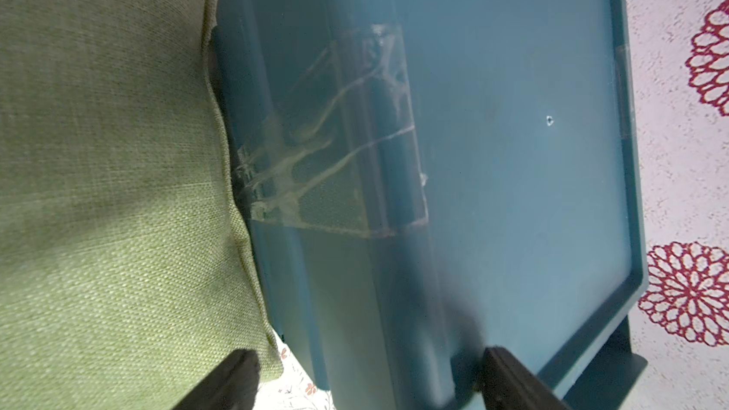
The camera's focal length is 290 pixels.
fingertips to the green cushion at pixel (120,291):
11.8 cm.
